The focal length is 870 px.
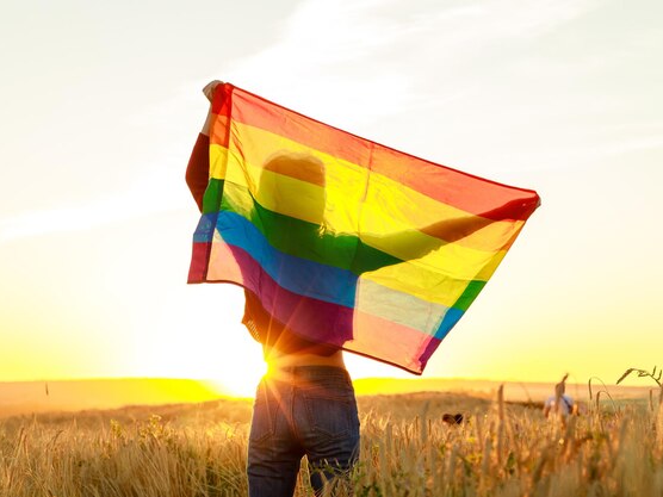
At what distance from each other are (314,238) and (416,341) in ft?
4.23

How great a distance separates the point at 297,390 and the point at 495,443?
5.02ft

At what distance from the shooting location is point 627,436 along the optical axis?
3.10 meters

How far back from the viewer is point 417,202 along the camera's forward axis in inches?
251

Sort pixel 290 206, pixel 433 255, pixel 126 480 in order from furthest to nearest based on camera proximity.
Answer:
pixel 126 480, pixel 433 255, pixel 290 206

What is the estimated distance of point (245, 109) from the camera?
616cm

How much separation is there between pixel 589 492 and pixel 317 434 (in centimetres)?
207

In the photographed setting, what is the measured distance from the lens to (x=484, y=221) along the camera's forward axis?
253 inches

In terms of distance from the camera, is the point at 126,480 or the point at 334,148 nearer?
the point at 334,148

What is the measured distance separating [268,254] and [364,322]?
0.88 meters

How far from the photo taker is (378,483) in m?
3.33

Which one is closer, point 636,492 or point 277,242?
point 636,492

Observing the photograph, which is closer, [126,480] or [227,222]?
[227,222]

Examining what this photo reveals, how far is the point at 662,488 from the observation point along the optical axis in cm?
268

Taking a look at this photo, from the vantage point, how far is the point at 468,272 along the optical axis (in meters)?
6.33

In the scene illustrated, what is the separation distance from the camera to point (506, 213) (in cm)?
637

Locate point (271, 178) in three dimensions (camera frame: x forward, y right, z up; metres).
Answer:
(5.39, -0.37, 0.44)

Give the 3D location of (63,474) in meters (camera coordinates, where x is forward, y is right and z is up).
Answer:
(7.52, -2.32, -1.97)

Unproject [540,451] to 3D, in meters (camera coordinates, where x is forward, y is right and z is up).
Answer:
(3.04, 0.73, -0.71)

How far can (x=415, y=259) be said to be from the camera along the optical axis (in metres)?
6.12

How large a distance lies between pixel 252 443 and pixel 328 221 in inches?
70.5

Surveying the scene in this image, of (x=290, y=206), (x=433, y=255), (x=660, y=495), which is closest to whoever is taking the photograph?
(x=660, y=495)

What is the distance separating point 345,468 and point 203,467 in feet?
11.3
